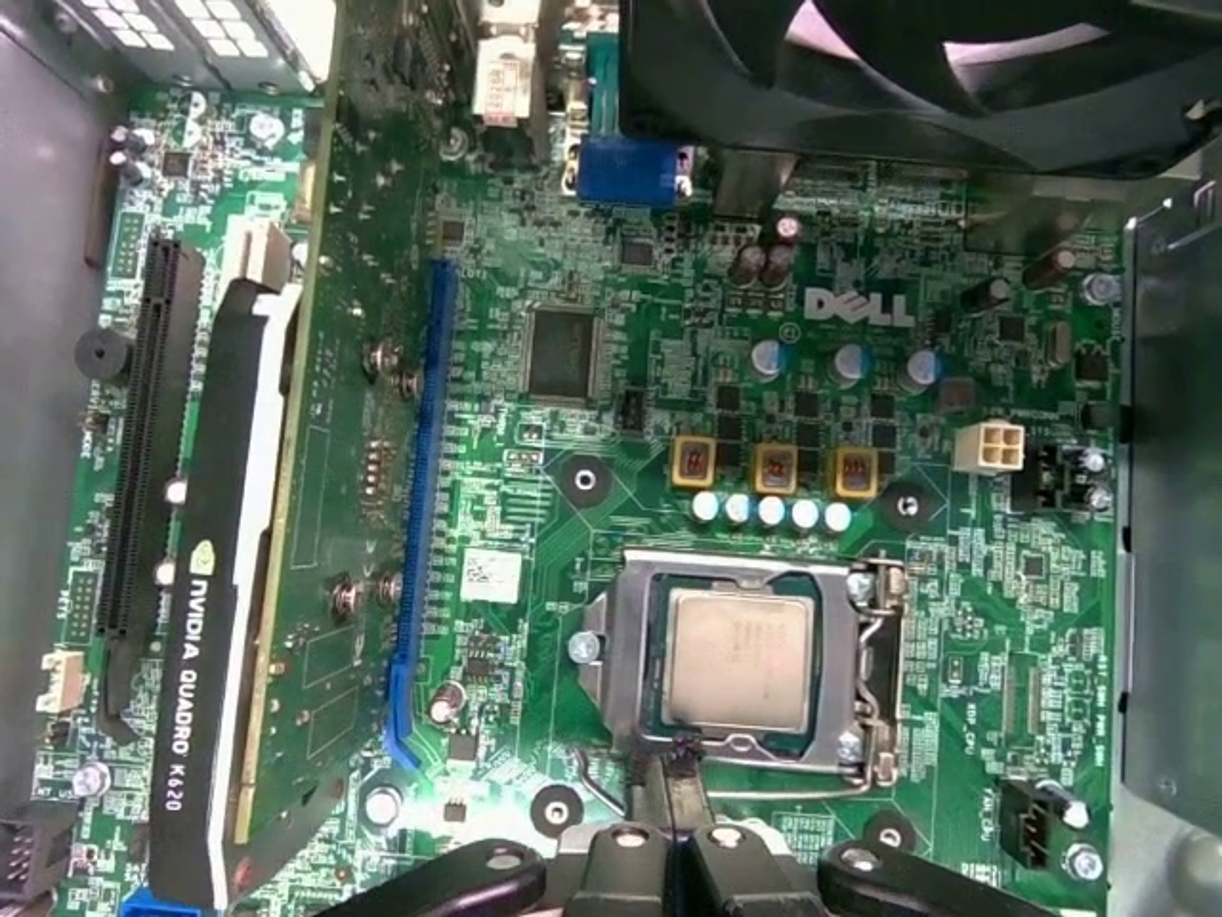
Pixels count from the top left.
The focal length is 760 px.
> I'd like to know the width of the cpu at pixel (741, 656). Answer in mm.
32 mm
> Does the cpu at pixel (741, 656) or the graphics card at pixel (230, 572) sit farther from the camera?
the cpu
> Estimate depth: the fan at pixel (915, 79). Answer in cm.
12.1 cm
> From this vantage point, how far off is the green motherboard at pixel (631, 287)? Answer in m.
0.181 m
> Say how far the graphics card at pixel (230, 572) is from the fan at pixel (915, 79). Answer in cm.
12.9 cm
